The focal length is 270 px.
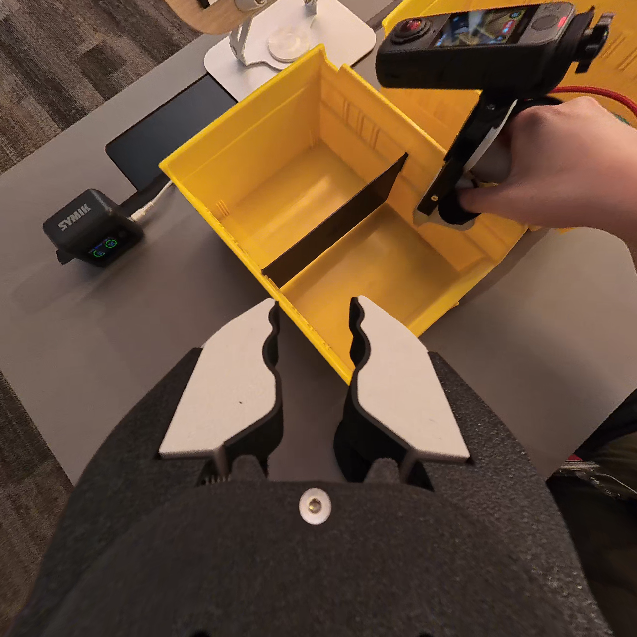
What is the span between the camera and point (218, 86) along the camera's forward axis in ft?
1.30

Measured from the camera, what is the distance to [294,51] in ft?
1.27

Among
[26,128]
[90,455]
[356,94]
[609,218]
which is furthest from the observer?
[26,128]

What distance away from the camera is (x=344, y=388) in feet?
1.04

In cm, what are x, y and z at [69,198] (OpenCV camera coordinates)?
(-34.7, -16.7, 37.1)

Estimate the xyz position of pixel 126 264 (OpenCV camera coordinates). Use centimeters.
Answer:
(-25.2, -7.1, 35.2)

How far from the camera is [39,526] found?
987mm

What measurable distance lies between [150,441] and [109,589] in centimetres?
2.8

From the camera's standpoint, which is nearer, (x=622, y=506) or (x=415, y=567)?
(x=415, y=567)

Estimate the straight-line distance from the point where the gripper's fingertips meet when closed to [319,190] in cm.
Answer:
27.2

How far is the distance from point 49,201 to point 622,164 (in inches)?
23.54

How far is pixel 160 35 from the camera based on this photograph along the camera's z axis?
4.364ft

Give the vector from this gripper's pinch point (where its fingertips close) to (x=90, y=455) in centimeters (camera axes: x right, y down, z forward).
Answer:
(-26.5, 16.8, 16.7)

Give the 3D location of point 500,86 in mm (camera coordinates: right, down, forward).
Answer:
(116, -148, 171)

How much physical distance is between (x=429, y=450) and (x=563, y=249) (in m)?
0.41

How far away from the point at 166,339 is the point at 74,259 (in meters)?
0.17

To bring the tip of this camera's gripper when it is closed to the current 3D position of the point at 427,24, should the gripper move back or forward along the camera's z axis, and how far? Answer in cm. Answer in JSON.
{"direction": "forward", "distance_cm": 3.8}

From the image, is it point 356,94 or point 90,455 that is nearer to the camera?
point 356,94

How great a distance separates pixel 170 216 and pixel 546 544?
0.43 metres

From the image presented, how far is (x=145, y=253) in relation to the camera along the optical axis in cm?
35.4

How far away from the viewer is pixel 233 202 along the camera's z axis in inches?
13.80

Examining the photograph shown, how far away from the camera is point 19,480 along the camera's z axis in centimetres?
101.7

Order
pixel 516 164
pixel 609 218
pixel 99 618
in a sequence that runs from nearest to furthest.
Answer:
pixel 99 618 → pixel 609 218 → pixel 516 164

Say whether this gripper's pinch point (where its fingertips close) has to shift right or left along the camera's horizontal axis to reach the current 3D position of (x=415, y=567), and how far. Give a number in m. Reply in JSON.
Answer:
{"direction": "right", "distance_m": 0.016}

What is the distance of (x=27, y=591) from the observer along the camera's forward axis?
951mm

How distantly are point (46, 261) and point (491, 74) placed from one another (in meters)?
0.51
